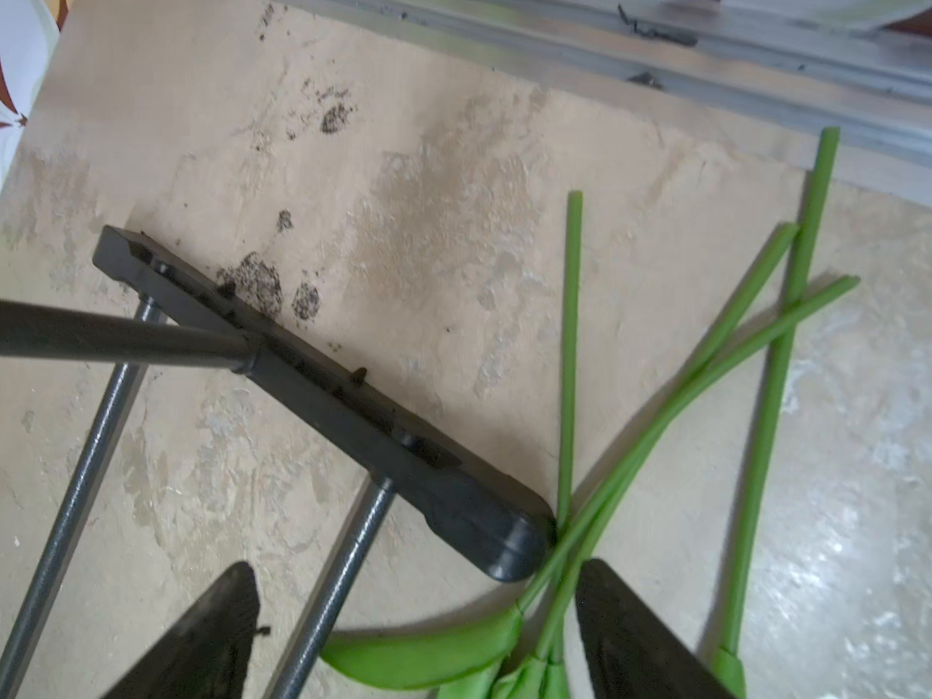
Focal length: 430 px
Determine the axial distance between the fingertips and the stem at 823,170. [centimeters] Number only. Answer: 9.2
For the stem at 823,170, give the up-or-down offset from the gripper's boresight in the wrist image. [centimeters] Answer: 7.2 up
